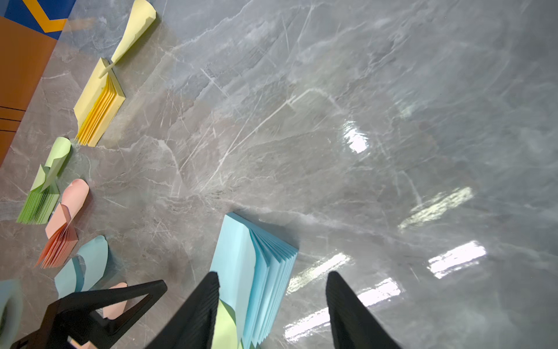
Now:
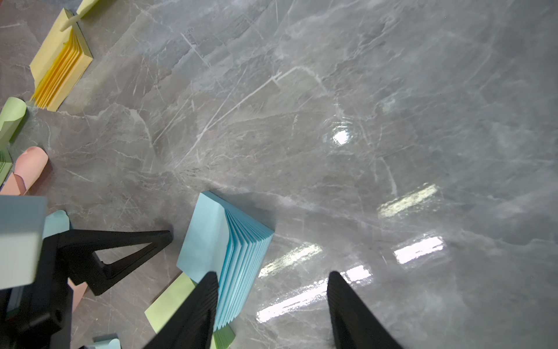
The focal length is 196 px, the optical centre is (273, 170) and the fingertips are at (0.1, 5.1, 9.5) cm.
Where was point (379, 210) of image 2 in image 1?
[405, 224]
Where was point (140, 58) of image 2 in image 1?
[166, 94]
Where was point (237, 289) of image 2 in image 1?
[266, 310]
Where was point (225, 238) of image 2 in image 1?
[251, 258]
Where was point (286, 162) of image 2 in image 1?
[305, 181]
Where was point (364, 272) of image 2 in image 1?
[395, 290]
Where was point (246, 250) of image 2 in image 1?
[272, 269]
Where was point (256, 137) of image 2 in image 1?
[275, 158]
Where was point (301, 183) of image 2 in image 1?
[322, 201]
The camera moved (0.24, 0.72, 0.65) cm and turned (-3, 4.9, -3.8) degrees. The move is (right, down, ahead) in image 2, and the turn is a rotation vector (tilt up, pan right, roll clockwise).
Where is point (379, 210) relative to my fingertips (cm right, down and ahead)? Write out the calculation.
In image 1: (405, 224)
Lens distortion: small
Corrected for the turn = (405, 224) rotated by (3, -4.9, 3.8) degrees = (377, 218)
Shift in y = 218 - 210 = 8 px, too small to triangulate
Estimated depth: about 14.5 cm
Right of the camera: about 7.9 cm
Down from the camera: about 2.7 cm
Offset = (right, down, depth) - fingertips = (7.9, 2.7, 14.5) - (0.1, 5.1, 9.5) = (7.8, -2.4, 5.0) cm
Is that point where the fingertips would close? no
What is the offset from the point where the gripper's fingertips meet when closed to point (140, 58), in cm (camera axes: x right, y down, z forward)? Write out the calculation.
In image 1: (166, 94)
Lens distortion: small, but non-square pixels can throw off triangulation
Estimated depth: about 22.1 cm
Right of the camera: about -15.0 cm
Down from the camera: about -11.7 cm
Offset = (right, down, depth) - fingertips = (-15.0, -11.7, 22.1) - (0.1, 5.1, 9.5) = (-15.1, -16.8, 12.6) cm
Is that point where the fingertips would close? no
